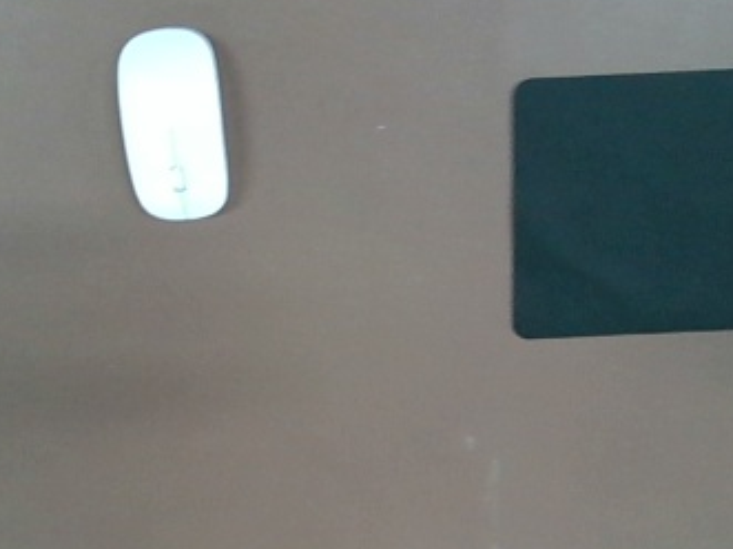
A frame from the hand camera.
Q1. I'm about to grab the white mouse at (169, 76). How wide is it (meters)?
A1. 0.061

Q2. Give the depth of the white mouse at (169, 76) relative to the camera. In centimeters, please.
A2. 51.0

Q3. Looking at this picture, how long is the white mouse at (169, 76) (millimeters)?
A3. 113

